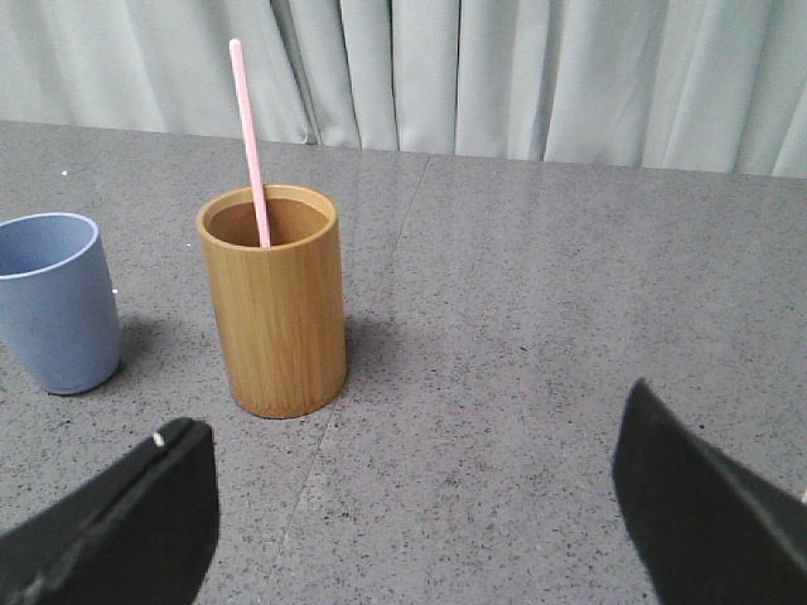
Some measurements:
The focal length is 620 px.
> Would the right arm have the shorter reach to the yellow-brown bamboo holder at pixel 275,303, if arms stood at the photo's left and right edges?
No
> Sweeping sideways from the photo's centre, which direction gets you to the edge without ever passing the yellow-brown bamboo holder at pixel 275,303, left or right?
Right
